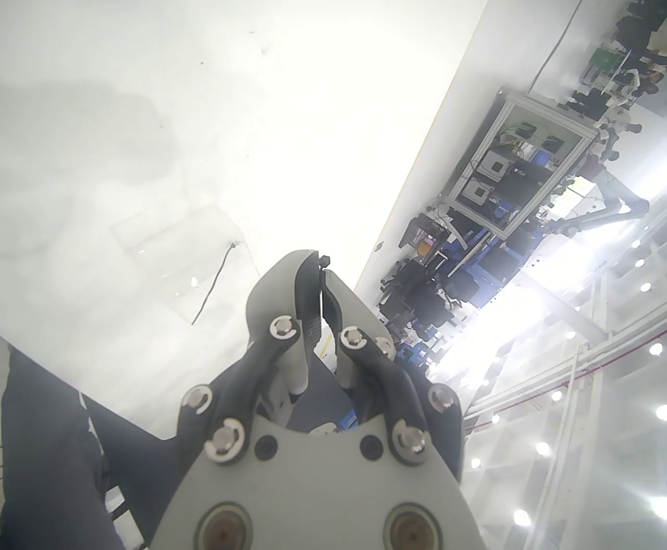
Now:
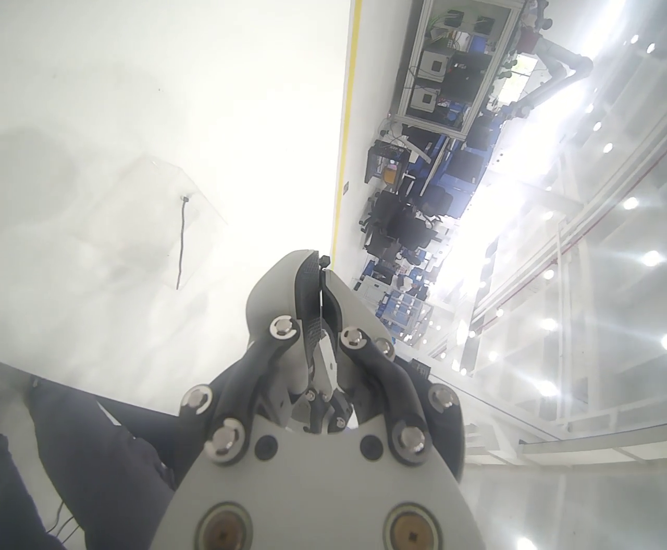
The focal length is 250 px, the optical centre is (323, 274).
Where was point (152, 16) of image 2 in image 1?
[263, 99]
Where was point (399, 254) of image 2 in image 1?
[410, 323]
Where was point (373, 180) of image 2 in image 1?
[407, 247]
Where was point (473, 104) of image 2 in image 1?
[522, 210]
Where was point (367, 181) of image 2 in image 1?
[400, 246]
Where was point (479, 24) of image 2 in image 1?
[548, 142]
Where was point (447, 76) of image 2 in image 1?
[505, 178]
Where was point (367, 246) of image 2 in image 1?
[381, 305]
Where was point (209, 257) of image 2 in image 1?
[232, 295]
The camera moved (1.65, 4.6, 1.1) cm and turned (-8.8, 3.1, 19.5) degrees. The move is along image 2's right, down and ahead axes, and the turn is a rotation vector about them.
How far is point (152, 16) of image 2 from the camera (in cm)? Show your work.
In image 1: (263, 99)
Lens distortion: too large to triangulate
Depth by eye ≈ 16.9 cm
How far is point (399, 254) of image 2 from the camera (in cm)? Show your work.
In image 1: (410, 323)
Lens distortion: small
Without the rotation = (410, 323) rotated by (8.8, -3.1, -19.5) degrees = (399, 256)
Shift in y = 256 - 254 = 2 px, too small to triangulate
Depth by eye ≈ 536.0 cm
